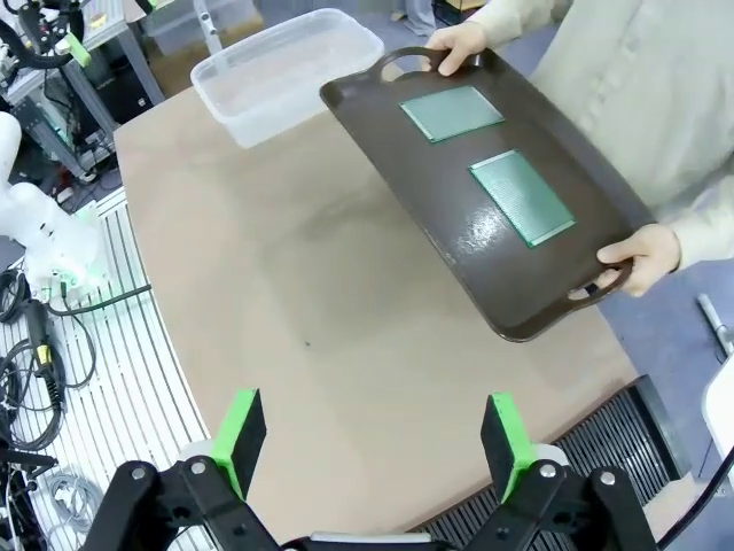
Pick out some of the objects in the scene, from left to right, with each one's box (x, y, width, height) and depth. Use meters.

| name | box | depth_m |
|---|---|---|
| clear plastic container | [142, 0, 115, 56] | 1.449 |
| clear plastic container | [192, 9, 192, 139] | 0.756 |

